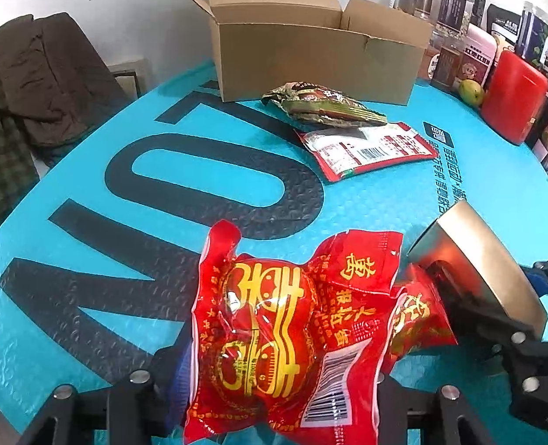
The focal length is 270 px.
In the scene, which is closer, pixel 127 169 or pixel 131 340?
pixel 131 340

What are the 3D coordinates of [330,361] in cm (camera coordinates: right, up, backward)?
(1.9, -4.3, -7.6)

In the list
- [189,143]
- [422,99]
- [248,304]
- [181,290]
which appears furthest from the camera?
[422,99]

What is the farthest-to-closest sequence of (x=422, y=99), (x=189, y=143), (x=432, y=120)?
(x=422, y=99) → (x=432, y=120) → (x=189, y=143)

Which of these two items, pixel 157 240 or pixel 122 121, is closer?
pixel 157 240

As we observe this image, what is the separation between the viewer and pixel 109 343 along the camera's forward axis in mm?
105

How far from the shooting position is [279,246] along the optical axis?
0.151m

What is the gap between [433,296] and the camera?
4.21 inches

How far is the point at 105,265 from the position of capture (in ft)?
0.434

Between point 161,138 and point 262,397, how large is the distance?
0.211 meters

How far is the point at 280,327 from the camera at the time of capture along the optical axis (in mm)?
89

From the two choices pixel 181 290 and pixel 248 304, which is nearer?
pixel 248 304

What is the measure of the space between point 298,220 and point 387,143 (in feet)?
0.391

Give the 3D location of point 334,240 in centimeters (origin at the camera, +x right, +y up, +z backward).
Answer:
(2.5, -0.7, -11.0)

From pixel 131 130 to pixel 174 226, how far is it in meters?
0.134

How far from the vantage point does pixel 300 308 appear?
0.094 m

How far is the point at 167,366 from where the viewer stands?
75 millimetres

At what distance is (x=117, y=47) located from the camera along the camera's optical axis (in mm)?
660

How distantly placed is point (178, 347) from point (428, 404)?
89 millimetres

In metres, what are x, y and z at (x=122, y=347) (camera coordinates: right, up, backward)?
(-0.073, -0.059, -0.105)

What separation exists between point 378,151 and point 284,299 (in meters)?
0.162

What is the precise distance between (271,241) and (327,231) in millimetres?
35

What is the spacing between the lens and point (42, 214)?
0.477 feet
